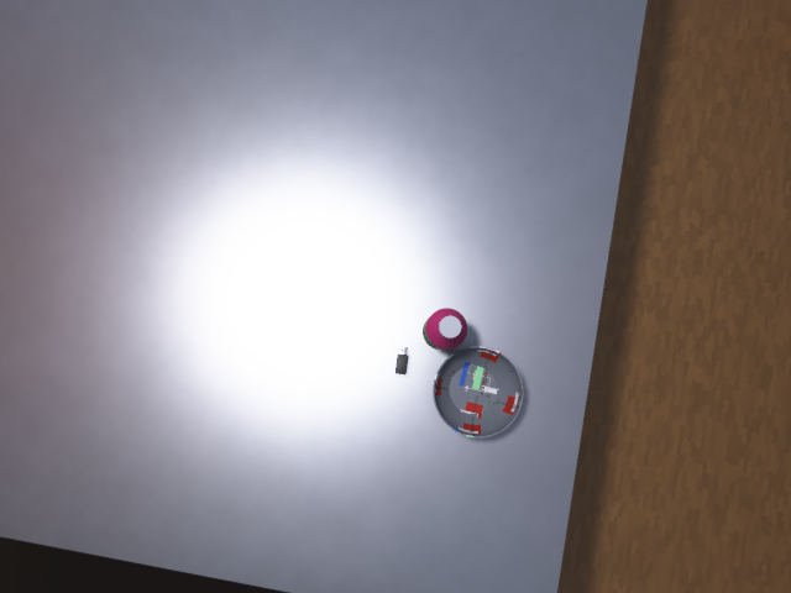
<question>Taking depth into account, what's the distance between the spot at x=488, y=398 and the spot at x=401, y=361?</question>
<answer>About 15 cm</answer>
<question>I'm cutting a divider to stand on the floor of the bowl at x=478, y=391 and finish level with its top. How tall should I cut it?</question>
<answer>About 5 cm</answer>
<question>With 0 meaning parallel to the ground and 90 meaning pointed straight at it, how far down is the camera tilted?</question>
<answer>About 84 deg</answer>
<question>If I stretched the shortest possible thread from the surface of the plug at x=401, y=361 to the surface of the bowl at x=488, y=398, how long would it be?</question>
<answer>About 5 cm</answer>
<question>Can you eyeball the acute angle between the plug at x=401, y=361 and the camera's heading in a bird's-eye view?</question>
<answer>About 3 deg</answer>
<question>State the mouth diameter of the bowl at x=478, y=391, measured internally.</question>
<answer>About 13 cm</answer>
